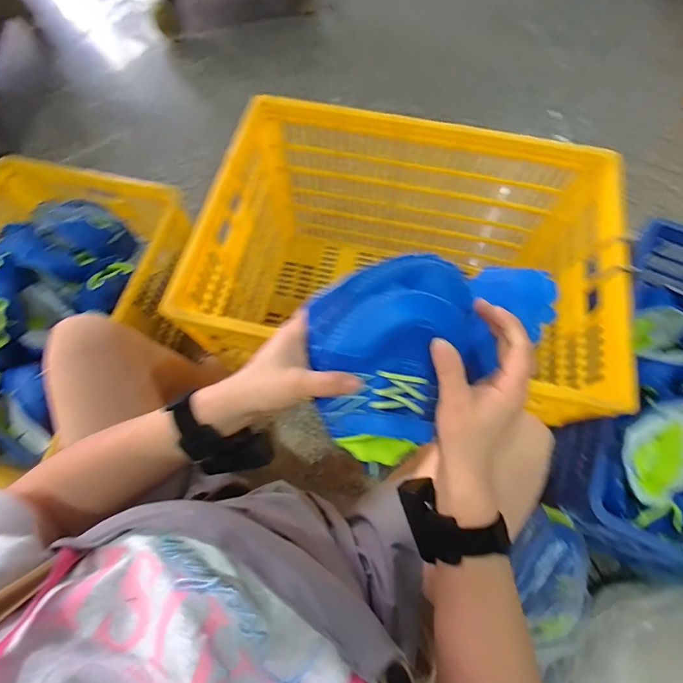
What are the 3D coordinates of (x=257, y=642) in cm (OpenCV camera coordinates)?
(-4.4, 15.6, 19.7)

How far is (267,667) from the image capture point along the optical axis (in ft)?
0.625

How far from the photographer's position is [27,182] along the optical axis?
0.817 meters

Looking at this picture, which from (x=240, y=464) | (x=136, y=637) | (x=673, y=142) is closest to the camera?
(x=136, y=637)

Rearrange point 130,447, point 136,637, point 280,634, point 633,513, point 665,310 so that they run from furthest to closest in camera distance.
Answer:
point 665,310 → point 633,513 → point 130,447 → point 280,634 → point 136,637

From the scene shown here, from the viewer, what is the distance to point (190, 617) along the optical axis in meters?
0.175

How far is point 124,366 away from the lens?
545 millimetres

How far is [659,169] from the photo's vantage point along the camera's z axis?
1.249 metres

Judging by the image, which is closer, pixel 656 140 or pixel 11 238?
pixel 11 238

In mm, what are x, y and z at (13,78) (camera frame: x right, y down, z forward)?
(-1125, -902, 1293)

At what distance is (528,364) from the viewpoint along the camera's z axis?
28.6 centimetres

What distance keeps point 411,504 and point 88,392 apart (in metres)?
0.459

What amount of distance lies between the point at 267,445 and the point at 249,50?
1.580 meters

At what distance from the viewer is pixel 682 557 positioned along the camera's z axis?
1.754 ft

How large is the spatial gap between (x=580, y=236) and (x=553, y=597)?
1.997 feet

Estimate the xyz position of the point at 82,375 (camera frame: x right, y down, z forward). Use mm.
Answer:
(-353, 46, 516)

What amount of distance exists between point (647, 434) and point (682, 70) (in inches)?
59.76

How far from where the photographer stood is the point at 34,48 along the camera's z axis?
4.519ft

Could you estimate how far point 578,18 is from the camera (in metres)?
1.378

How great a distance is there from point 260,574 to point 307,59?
5.658 feet

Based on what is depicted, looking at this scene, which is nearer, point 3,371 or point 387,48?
point 3,371

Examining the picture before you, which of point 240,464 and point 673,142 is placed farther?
point 673,142

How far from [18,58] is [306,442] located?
5.472 ft
